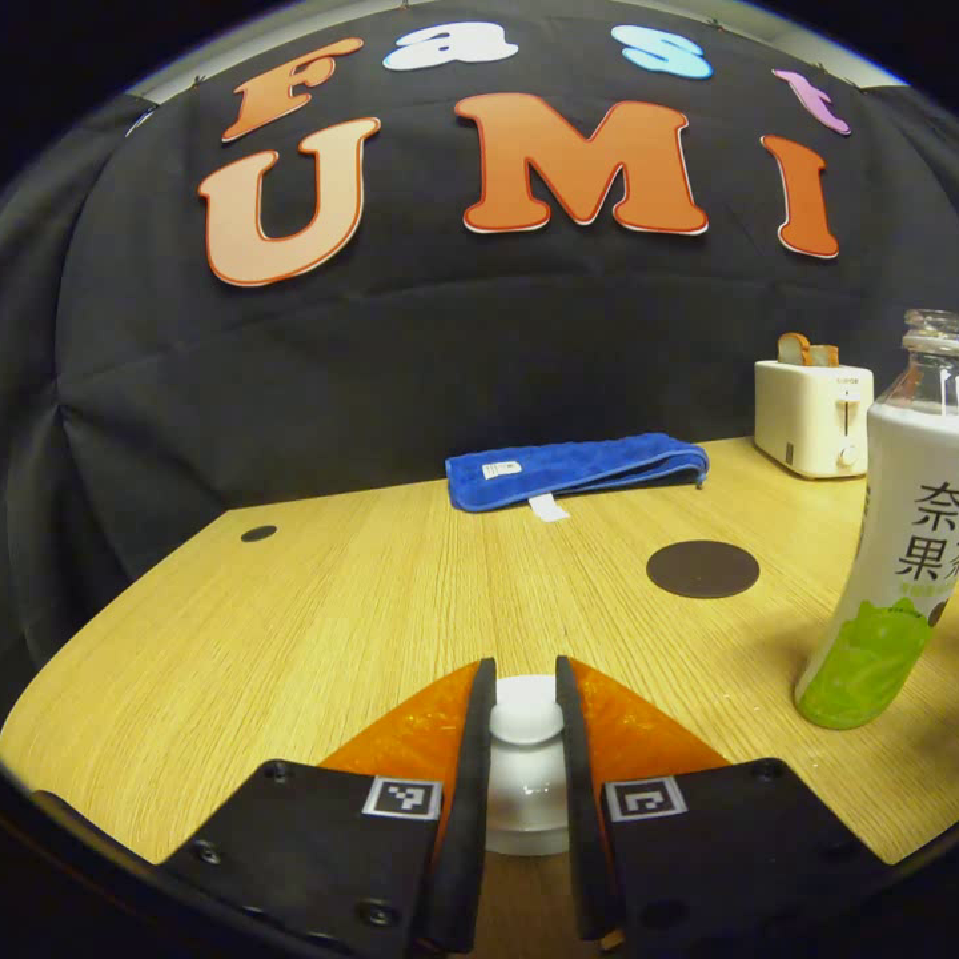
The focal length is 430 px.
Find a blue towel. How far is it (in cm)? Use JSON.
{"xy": [564, 468], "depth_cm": 59.4}
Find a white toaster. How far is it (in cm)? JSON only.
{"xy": [813, 397], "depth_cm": 42.8}
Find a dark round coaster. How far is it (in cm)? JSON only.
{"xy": [706, 570], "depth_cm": 33.7}
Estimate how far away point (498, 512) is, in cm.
55.2
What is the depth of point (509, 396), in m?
0.619
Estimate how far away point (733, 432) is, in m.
0.646
